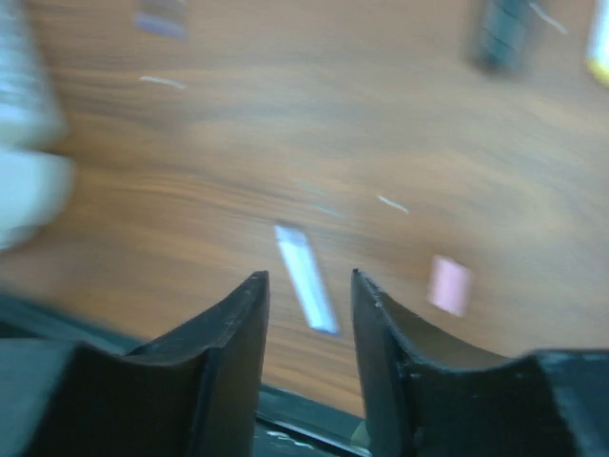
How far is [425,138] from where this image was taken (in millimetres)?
241

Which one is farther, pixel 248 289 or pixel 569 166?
pixel 569 166

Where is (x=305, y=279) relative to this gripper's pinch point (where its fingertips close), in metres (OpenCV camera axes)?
(-0.003, 0.015, 0.124)

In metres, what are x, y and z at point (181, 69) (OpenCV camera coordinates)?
(-0.103, -0.131, 0.294)

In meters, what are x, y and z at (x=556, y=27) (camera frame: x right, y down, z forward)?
(0.140, -0.119, 0.212)

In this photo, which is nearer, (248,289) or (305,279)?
(248,289)

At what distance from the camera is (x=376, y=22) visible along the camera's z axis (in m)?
0.243

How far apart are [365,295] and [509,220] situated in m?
0.161

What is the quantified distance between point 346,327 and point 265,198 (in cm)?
11.3

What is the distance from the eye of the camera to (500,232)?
0.233 metres

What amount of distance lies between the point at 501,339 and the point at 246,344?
203 mm

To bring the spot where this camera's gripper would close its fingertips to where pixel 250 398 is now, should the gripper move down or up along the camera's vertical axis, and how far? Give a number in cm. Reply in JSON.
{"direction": "down", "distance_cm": 2.8}

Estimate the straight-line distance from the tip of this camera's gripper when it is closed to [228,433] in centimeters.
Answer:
7.6

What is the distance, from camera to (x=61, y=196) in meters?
0.350

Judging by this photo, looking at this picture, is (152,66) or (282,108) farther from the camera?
(152,66)

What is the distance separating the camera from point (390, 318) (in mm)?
94

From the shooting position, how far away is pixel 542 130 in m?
0.220

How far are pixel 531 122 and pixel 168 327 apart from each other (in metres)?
0.314

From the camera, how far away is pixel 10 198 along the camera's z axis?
1.024ft

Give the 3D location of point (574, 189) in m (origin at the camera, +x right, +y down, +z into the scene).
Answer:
(0.155, -0.026, 0.218)

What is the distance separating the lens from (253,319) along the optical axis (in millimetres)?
108

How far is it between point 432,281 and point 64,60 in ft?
1.198

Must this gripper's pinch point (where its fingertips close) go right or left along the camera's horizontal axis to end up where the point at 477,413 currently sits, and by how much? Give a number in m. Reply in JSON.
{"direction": "right", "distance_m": 0.020}

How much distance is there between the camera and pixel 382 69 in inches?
9.66

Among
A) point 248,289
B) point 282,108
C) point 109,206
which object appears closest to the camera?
point 248,289

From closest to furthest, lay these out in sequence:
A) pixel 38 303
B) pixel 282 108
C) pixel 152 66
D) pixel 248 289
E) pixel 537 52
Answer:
1. pixel 248 289
2. pixel 537 52
3. pixel 282 108
4. pixel 152 66
5. pixel 38 303

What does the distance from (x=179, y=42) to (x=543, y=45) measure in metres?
0.255
